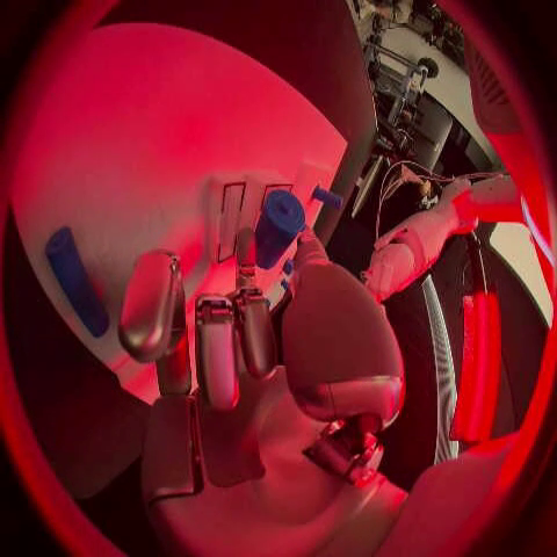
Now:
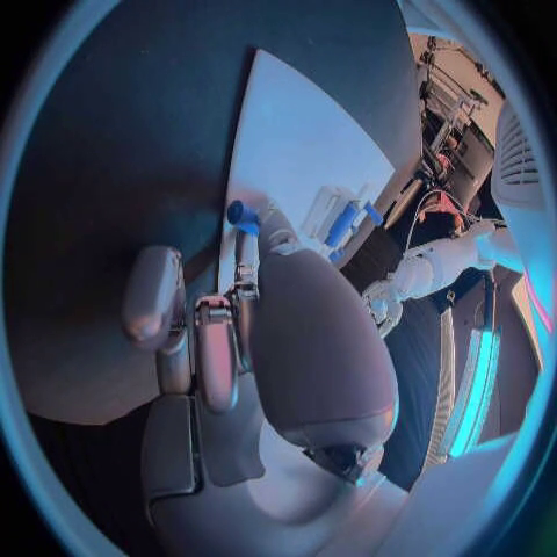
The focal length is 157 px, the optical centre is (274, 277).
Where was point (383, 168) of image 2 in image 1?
[329, 139]
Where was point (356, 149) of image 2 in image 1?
[263, 102]
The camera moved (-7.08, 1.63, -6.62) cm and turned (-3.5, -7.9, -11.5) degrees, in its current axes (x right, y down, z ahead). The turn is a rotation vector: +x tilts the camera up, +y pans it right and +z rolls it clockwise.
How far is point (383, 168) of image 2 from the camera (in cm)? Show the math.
Same point in image 1: (329, 139)
Lens distortion: too large to triangulate
Depth by eye ≈ 22.4 cm
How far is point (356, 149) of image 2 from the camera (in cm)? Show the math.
Same point in image 1: (263, 102)
Lens distortion: too large to triangulate
Depth by eye ≈ 14.2 cm
